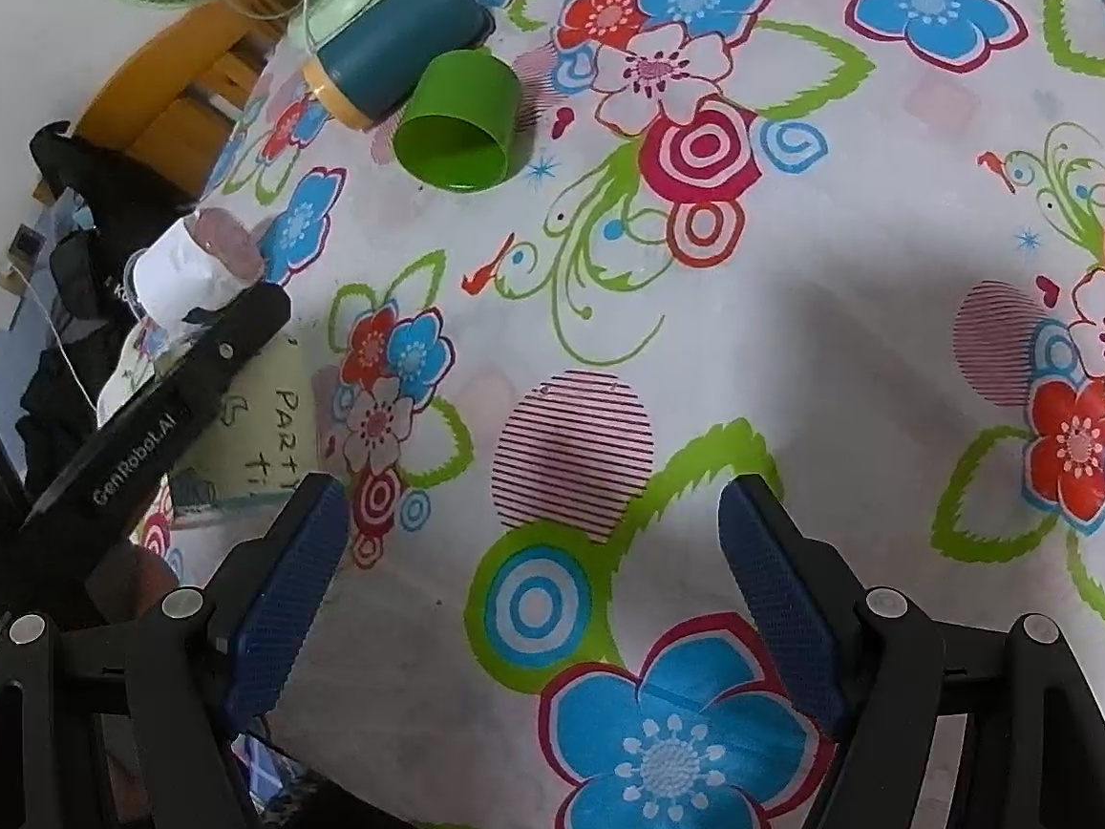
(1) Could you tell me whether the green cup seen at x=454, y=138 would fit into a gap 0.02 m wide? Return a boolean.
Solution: false
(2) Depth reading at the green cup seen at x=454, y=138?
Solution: roughly 0.27 m
